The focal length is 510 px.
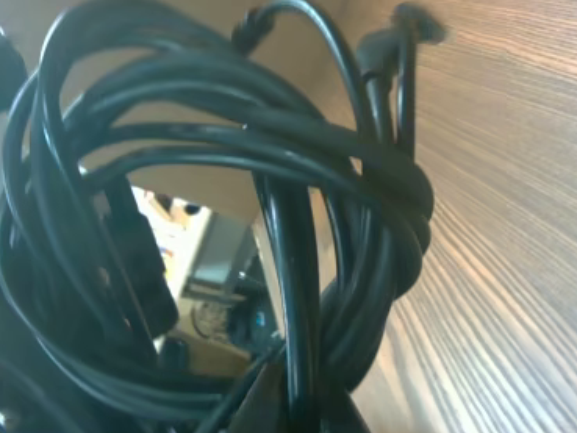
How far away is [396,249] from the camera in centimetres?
9.6

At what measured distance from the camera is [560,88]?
32.5cm

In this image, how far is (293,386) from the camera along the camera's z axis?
0.082 metres

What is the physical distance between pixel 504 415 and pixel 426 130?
0.844ft

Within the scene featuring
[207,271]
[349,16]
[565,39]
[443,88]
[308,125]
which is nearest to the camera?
[308,125]

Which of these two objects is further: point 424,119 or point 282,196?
point 424,119

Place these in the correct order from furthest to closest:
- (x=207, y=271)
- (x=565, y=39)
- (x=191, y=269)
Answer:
1. (x=207, y=271)
2. (x=191, y=269)
3. (x=565, y=39)

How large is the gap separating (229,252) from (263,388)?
236.8 cm

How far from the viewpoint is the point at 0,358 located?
0.131 m

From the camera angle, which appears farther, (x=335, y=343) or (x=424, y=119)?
(x=424, y=119)

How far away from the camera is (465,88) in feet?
1.394

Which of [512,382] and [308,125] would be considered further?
[512,382]

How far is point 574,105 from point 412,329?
0.672ft

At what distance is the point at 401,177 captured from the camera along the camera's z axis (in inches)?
3.69

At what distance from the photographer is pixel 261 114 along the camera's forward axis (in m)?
0.093

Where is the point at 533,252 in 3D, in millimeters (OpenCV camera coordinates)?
(154, 22, 313)

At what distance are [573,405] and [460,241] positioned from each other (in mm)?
144

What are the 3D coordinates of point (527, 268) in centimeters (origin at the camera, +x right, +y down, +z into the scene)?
(15.0, 3.2, 31.4)

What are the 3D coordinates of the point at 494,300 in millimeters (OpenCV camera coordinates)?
(137, 56, 333)

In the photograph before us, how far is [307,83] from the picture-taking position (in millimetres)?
829

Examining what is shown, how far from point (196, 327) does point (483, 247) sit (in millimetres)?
2363

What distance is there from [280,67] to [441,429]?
61.4cm

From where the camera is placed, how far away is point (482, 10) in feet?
1.406
